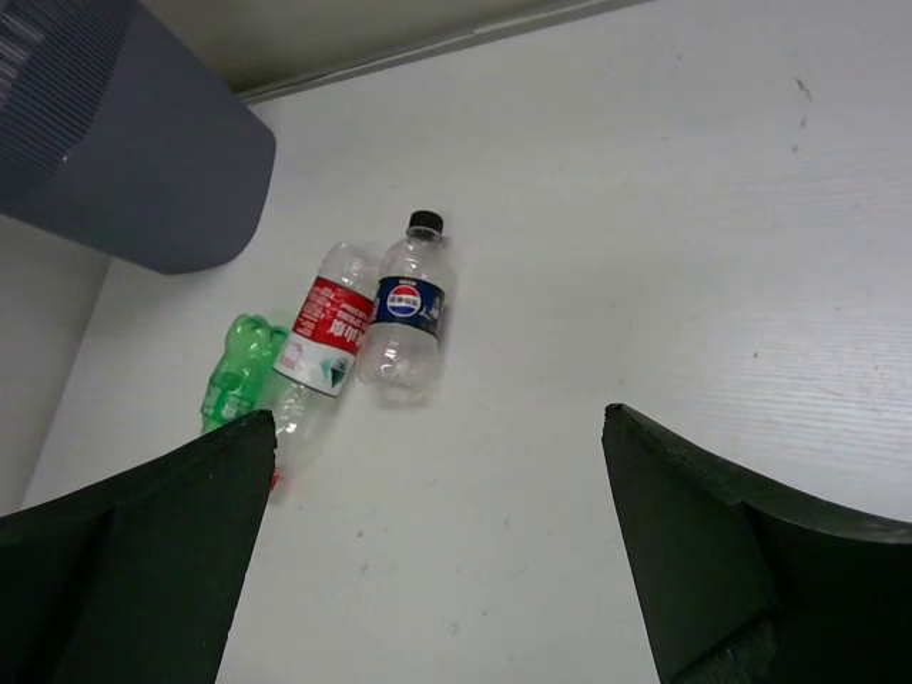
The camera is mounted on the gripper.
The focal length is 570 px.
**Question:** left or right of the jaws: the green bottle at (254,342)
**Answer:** left

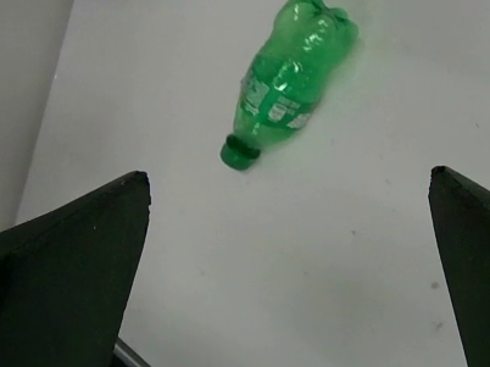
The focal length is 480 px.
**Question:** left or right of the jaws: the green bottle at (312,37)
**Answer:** right

